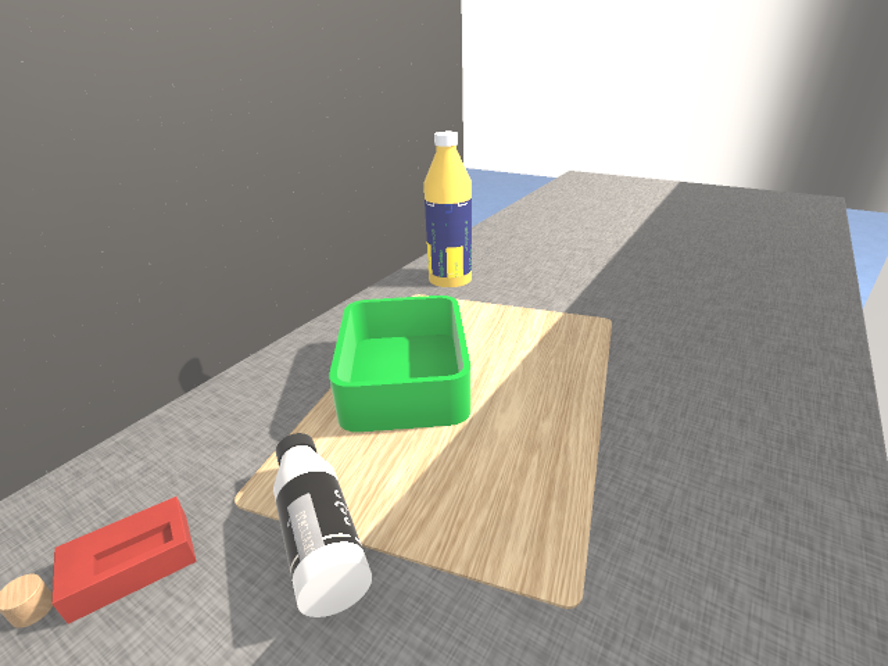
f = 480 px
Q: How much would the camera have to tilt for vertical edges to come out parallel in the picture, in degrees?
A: 31
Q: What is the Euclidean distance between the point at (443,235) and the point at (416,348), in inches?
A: 7.3
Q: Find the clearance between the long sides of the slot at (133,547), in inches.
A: 0.7
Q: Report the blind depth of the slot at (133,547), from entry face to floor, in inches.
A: 0.2
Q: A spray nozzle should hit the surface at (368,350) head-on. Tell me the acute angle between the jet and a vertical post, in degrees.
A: 0
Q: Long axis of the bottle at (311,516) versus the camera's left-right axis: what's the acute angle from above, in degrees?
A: 65
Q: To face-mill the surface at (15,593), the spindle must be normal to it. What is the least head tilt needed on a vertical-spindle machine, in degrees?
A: 0
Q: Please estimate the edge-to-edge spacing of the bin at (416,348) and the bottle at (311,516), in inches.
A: 1.6
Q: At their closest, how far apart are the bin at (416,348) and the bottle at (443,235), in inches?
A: 5.2
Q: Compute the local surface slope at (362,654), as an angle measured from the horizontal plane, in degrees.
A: 0
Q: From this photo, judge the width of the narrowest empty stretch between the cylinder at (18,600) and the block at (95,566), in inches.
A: 0.3
